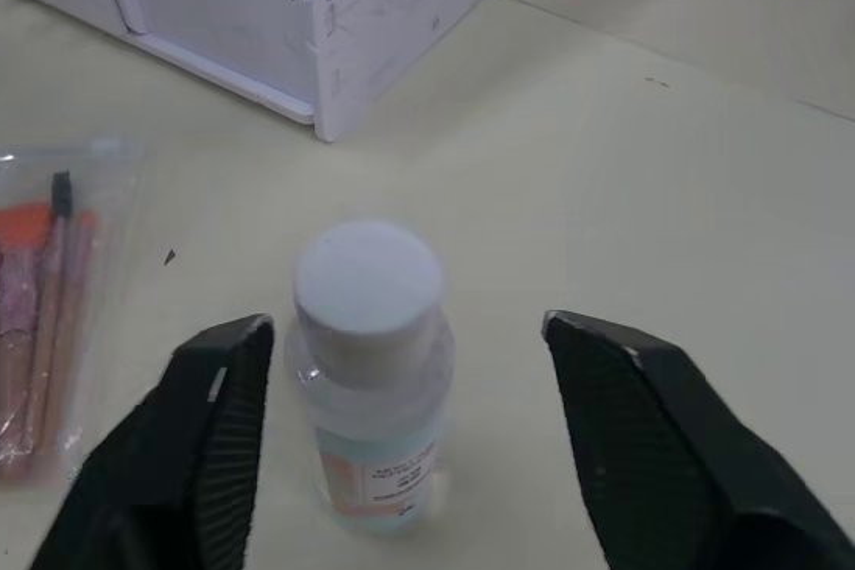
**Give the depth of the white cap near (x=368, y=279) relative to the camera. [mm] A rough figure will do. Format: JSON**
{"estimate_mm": 88}

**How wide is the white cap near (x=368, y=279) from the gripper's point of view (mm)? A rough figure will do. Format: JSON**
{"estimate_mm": 20}

